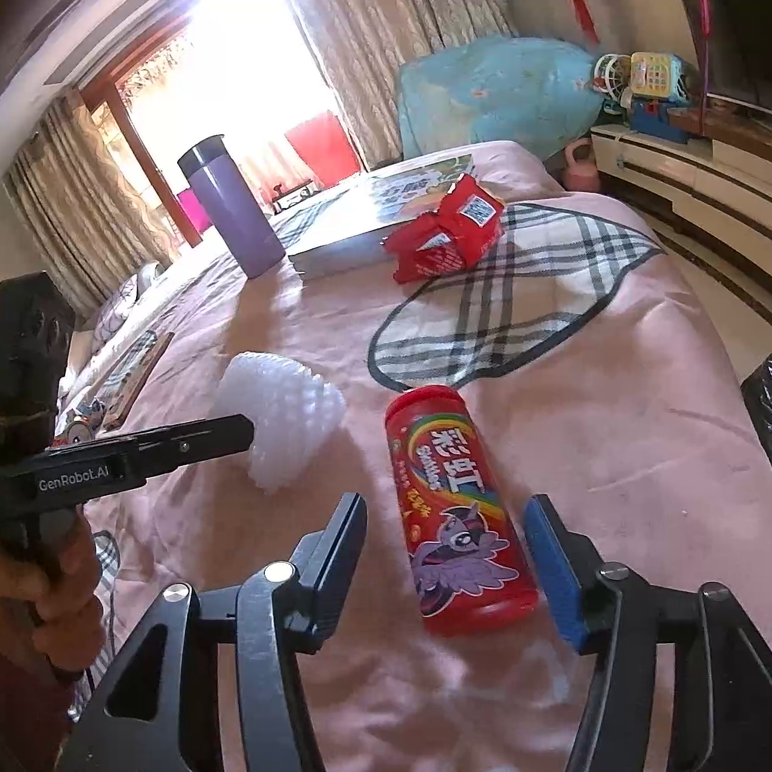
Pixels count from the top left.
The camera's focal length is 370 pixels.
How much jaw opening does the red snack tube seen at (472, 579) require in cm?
3.0 cm

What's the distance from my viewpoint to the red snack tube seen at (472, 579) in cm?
9.0 cm

